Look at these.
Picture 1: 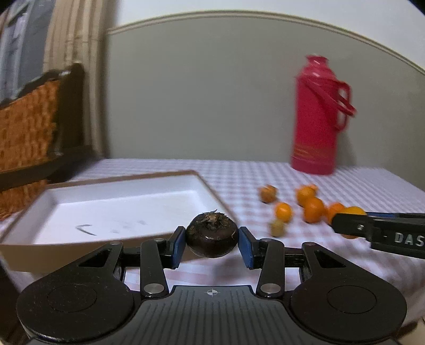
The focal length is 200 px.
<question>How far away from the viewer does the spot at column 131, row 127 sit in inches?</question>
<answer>27.0</answer>
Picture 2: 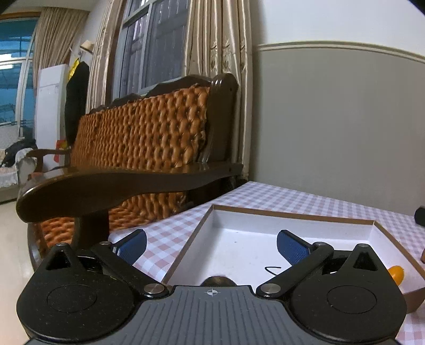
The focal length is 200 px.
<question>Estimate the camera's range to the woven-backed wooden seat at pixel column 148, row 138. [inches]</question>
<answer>30.8</answer>
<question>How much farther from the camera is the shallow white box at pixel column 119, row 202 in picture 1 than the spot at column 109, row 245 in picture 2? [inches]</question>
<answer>10.1</answer>
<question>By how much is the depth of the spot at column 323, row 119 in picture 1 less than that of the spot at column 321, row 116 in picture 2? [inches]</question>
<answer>3.9</answer>
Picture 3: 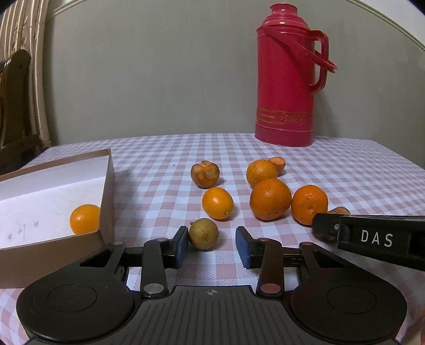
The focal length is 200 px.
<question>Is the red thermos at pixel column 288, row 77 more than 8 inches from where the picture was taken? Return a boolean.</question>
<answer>true</answer>
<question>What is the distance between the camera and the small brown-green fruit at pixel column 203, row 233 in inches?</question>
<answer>5.6</answer>
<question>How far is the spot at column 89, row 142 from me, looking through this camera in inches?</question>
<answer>20.3</answer>
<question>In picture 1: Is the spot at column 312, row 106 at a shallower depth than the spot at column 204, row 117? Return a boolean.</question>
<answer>true</answer>
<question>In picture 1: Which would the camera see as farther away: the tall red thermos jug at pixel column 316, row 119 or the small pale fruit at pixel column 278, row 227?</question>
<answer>tall red thermos jug</answer>
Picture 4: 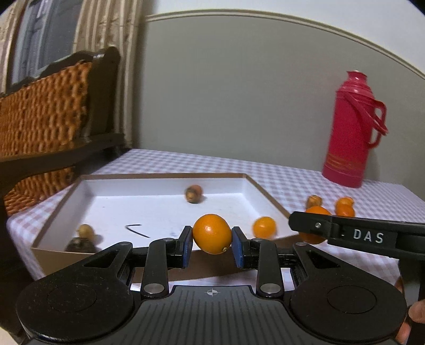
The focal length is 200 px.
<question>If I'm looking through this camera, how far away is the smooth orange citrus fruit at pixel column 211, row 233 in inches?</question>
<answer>5.4</answer>
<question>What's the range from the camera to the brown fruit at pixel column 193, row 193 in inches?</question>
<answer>13.6</answer>
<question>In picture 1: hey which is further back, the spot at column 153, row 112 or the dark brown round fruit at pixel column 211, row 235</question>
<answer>spot at column 153, row 112</answer>
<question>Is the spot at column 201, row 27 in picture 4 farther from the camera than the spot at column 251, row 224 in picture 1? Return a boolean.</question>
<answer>true</answer>
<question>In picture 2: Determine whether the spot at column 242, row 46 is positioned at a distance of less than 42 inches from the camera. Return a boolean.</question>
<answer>true</answer>
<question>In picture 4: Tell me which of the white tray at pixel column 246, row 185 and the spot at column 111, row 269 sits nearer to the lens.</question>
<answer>spot at column 111, row 269</answer>
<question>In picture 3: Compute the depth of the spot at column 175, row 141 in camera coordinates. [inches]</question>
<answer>18.2</answer>
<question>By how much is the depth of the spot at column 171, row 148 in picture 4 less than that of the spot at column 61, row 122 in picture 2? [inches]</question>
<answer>47.0</answer>
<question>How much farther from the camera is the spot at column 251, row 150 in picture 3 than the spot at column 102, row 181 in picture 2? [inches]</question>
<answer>3.9</answer>
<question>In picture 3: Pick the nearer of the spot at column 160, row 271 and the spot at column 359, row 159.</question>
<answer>spot at column 160, row 271</answer>
